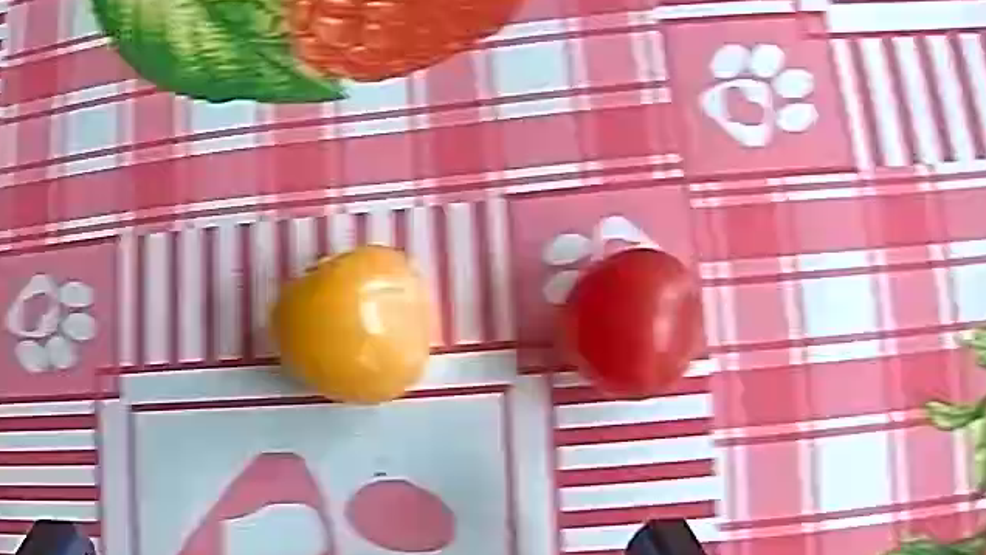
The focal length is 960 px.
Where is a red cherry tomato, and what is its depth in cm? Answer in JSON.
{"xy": [633, 330], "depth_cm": 12.7}
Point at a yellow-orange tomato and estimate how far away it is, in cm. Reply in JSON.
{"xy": [358, 323], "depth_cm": 13.5}
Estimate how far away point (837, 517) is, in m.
0.13
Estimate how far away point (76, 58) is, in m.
0.18
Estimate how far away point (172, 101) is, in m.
0.17
